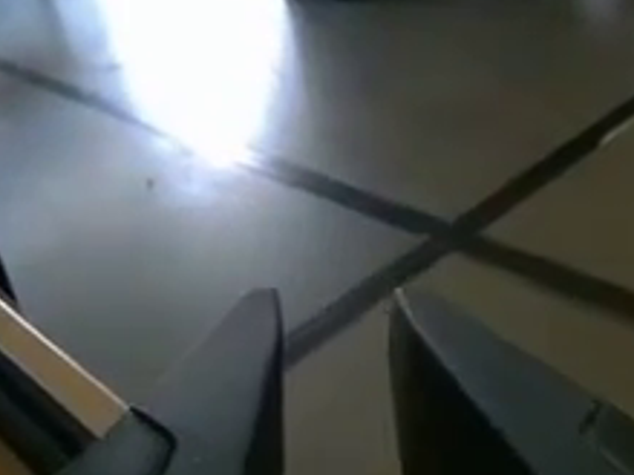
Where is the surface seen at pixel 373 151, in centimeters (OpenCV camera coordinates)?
(13.5, -21.6, 232.2)

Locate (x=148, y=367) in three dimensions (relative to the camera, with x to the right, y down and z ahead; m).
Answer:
(-0.320, 0.242, 1.764)

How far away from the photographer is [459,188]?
2107mm

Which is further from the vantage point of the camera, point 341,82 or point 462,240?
point 341,82

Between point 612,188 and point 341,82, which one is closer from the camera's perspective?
point 612,188

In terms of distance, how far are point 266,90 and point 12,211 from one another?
818 mm

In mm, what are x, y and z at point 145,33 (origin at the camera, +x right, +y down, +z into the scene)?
(-632, -751, 3365)

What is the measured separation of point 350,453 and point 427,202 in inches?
28.74

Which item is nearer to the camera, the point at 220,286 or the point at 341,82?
the point at 220,286

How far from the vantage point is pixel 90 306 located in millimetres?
1959

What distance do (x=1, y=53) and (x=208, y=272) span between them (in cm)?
191.8

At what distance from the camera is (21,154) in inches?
105.47

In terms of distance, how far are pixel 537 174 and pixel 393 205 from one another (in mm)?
325

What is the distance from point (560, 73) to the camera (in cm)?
248.8

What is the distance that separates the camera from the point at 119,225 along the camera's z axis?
2.222 m

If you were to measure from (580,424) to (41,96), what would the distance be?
3129 millimetres

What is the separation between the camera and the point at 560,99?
7.752 ft

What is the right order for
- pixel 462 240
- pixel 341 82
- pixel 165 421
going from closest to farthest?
pixel 165 421, pixel 462 240, pixel 341 82

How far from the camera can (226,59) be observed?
3003mm

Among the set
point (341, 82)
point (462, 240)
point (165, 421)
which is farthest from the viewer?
point (341, 82)

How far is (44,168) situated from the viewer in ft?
8.446

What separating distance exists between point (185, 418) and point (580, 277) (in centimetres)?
176.5

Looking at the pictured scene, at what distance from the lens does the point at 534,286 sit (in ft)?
5.793
